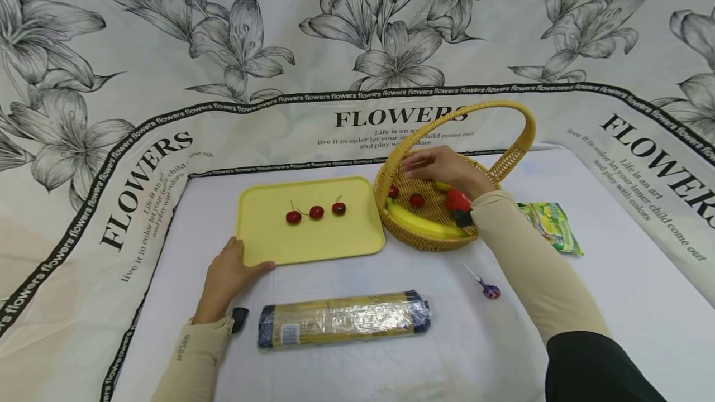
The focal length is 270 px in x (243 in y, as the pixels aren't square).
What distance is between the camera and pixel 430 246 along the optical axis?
510 mm

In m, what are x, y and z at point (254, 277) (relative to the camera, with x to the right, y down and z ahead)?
(-0.165, 0.151, 0.480)

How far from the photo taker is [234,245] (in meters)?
0.515

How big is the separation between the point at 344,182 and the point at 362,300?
291 millimetres

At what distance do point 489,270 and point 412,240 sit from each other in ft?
0.513

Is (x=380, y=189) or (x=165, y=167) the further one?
(x=165, y=167)

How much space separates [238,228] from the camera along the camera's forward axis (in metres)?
0.574

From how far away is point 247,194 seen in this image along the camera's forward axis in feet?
2.021

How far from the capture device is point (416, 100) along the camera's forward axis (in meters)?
0.582

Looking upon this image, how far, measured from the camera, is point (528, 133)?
438 mm

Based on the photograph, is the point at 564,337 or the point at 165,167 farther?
the point at 165,167

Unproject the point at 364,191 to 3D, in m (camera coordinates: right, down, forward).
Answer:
(0.042, -0.025, 0.617)

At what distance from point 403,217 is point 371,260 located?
113 millimetres

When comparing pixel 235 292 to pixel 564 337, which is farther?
pixel 235 292

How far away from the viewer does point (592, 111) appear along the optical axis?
0.627m

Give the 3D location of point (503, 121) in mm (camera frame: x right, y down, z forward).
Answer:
(363, -204, 626)

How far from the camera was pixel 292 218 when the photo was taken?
22.78 inches

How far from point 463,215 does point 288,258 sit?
33.8cm

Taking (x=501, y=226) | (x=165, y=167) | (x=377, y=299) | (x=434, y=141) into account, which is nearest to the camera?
(x=501, y=226)

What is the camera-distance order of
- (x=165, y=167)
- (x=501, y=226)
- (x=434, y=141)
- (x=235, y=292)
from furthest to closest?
(x=434, y=141) > (x=165, y=167) > (x=235, y=292) > (x=501, y=226)

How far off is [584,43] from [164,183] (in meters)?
0.870

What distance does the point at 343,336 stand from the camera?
431mm

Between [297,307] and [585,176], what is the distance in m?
0.757
